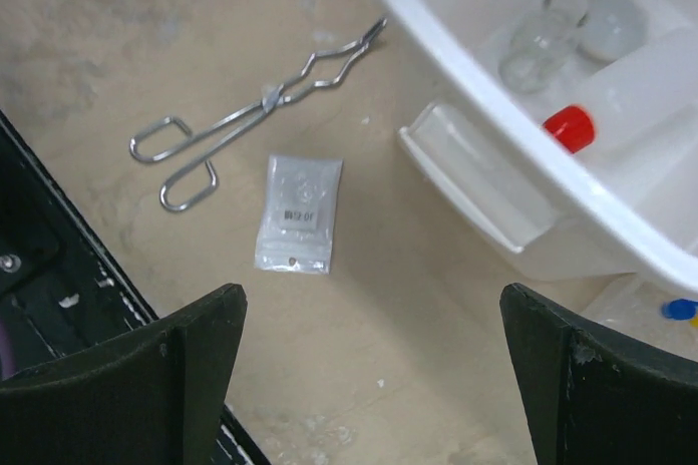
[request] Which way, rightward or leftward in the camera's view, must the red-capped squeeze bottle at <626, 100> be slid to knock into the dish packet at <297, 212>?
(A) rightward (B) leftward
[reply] B
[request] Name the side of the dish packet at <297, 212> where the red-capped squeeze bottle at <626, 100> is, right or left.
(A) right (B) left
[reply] A
